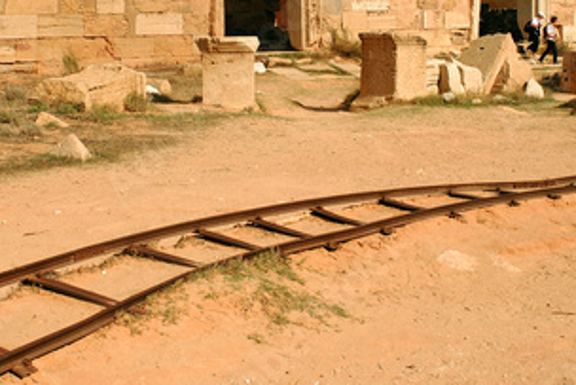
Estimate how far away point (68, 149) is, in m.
7.652
